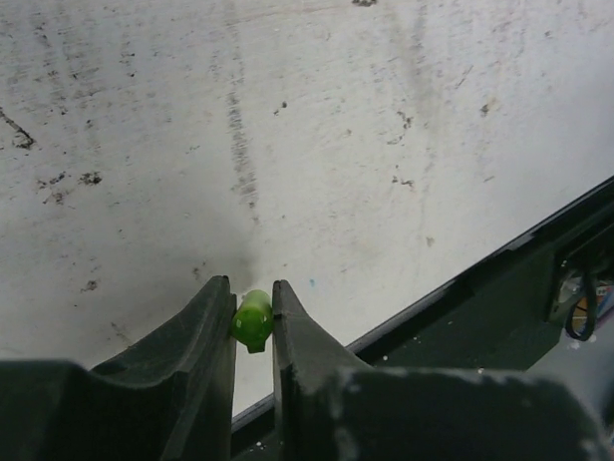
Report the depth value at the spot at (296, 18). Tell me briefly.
139 millimeters, roughly.
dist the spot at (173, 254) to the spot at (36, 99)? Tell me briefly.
62 millimeters
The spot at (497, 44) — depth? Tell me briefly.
Close to 206 millimeters.
